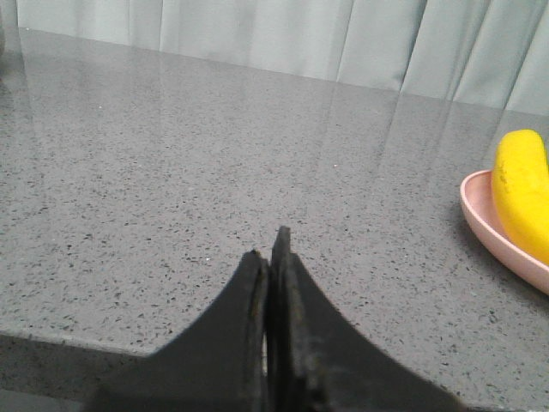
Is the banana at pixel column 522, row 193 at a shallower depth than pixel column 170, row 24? Yes.
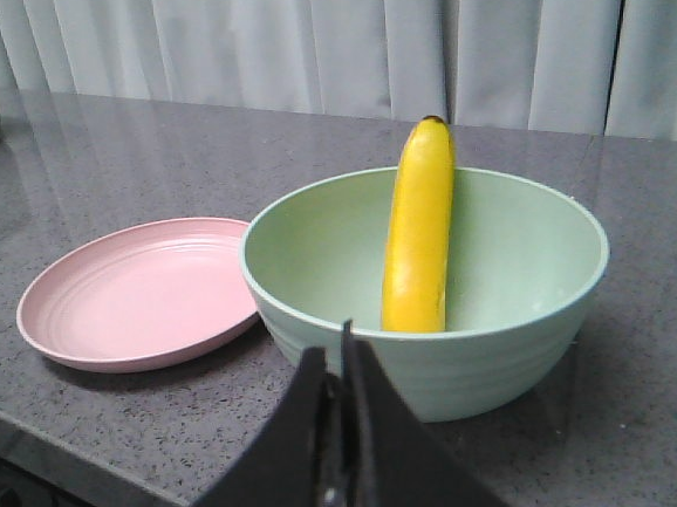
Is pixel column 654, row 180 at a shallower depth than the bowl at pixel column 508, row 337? No.
